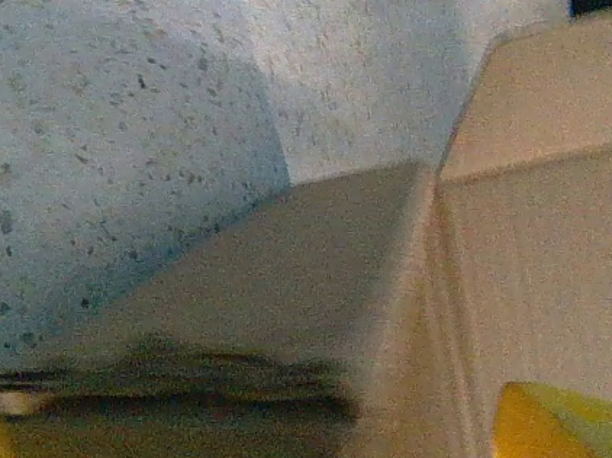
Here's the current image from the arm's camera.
1. Left/right offset of the box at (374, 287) with respect to the end effector? Use mm. Use signs: + is right.
21
2. Find the gripper-frame vertical offset from the pointing axis to the box. Use mm. Use signs: + is down.
-14
3. Along the approach direction, how far must the gripper still advance to reach the box? Use mm.
15
